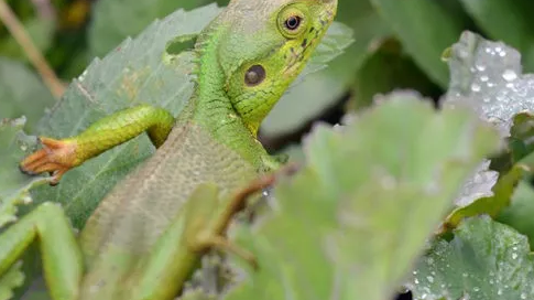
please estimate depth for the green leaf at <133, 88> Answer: 0.301 m
